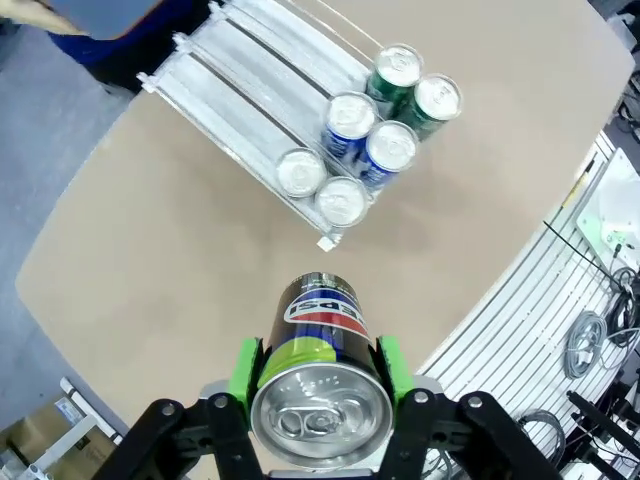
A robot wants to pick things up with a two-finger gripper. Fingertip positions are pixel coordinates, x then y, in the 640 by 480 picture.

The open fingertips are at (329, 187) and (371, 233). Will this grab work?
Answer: No

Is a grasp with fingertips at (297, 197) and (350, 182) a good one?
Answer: No

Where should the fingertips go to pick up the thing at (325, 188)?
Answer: [[304, 213], [336, 167]]

